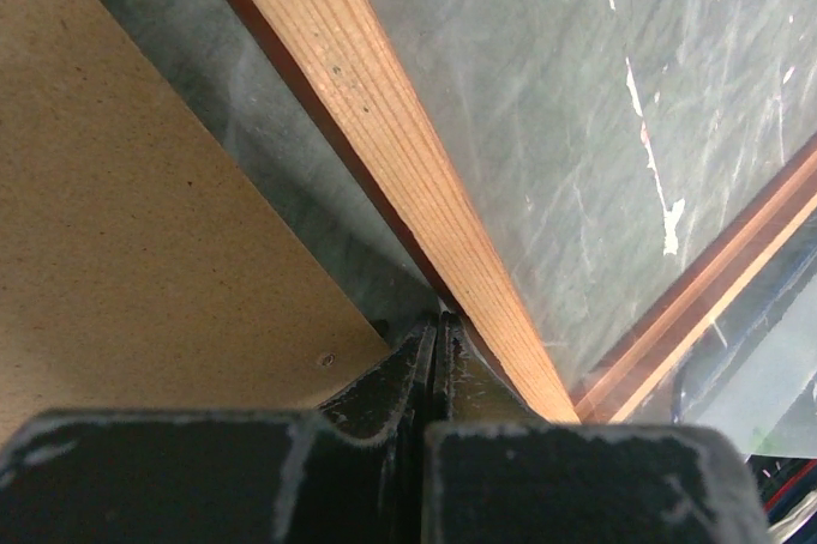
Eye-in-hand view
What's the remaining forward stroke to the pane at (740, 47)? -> 3.9 in
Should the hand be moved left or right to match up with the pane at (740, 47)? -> Right
